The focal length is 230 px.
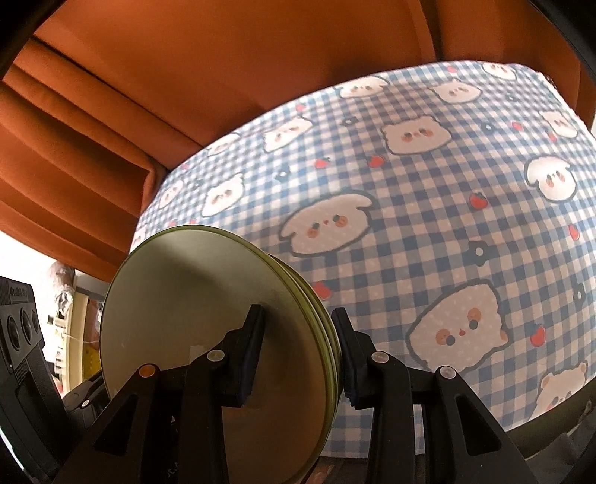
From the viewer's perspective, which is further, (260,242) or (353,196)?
(260,242)

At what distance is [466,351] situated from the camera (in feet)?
0.502

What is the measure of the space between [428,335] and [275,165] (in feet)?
1.068

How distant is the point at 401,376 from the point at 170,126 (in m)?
0.611

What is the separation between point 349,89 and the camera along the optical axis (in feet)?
1.163

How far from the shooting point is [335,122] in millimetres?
336

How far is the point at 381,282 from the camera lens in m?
0.216

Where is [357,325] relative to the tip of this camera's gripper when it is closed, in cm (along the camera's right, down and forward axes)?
(5.8, 3.2, 8.3)

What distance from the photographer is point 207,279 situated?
0.389ft

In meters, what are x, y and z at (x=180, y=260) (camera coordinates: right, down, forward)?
(-0.061, 0.003, 0.110)

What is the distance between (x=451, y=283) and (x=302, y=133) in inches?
12.92

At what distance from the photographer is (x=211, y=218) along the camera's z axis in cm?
37.7

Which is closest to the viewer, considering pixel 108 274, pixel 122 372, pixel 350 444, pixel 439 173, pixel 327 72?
pixel 122 372

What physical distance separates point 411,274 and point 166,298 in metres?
0.209

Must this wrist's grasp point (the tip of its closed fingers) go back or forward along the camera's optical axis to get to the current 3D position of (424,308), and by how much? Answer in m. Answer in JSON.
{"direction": "forward", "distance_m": 0.059}

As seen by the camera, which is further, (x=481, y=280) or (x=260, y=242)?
(x=260, y=242)

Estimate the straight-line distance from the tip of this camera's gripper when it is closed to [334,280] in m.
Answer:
0.117

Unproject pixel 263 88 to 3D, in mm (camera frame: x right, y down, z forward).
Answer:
(-69, -347, 382)

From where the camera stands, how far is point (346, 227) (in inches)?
10.09

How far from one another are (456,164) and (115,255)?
1188 millimetres

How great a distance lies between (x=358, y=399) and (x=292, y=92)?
0.517 m

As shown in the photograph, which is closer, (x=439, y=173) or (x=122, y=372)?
(x=122, y=372)

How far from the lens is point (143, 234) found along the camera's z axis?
0.507 metres

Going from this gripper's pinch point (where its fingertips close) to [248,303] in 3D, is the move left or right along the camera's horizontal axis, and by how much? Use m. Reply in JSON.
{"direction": "left", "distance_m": 0.026}

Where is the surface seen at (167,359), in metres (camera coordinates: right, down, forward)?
(-0.084, 0.067, 0.121)

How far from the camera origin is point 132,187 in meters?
0.573

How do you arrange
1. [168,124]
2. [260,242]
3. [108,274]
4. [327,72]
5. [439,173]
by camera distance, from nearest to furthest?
[439,173] → [260,242] → [327,72] → [168,124] → [108,274]
